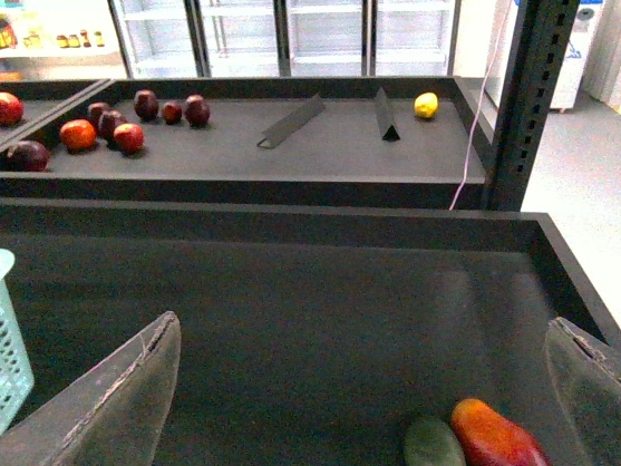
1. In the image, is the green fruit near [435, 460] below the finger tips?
yes
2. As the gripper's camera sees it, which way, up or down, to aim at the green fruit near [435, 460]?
down
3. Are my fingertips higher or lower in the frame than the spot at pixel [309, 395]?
higher
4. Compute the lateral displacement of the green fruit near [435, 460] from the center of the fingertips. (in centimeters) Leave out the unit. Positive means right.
9.9
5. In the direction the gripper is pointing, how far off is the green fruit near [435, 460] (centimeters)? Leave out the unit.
18.6
